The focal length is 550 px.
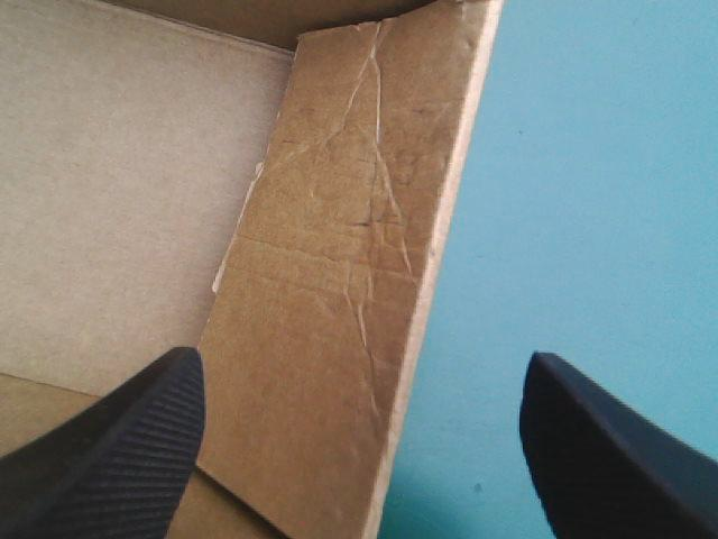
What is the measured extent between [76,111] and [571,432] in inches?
9.92

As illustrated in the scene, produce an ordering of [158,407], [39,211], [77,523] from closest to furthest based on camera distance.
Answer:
[77,523] < [158,407] < [39,211]

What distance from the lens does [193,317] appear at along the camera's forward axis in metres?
0.253

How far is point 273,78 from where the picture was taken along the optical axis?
0.268 m

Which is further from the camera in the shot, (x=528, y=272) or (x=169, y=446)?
(x=528, y=272)

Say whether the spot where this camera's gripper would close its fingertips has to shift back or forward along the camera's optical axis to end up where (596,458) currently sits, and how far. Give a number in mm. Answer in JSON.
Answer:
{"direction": "back", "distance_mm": 33}

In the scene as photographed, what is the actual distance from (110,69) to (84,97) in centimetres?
1.8

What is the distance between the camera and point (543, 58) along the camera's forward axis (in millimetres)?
285

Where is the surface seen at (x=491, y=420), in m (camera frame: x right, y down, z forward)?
(0.063, 0.083, 0.262)

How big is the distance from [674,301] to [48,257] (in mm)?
298

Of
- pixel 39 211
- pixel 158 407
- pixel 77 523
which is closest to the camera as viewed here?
pixel 77 523

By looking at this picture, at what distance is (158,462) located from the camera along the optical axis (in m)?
0.098

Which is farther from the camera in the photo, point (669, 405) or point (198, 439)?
point (669, 405)

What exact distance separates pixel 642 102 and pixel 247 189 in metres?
0.204

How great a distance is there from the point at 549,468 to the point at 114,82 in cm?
24.7

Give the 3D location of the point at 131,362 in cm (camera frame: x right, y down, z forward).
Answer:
(-10.0, 5.3, 24.8)

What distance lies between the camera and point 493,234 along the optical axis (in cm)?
27.4

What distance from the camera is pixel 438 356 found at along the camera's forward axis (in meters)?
0.264

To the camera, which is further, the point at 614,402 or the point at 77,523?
the point at 614,402

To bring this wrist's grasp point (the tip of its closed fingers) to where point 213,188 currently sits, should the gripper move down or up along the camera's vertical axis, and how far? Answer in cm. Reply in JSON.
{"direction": "up", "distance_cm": 5.8}

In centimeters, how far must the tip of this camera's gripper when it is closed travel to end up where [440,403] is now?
14.9

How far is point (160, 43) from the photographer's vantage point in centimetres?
26.6

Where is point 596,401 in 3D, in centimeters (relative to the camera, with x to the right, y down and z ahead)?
(4.1, 2.7, 9.6)

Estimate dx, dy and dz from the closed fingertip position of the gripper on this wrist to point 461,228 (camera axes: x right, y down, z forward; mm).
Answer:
(50, -39, 151)

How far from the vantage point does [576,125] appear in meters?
0.282

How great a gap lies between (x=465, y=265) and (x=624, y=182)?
9.2 cm

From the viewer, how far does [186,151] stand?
26.2 centimetres
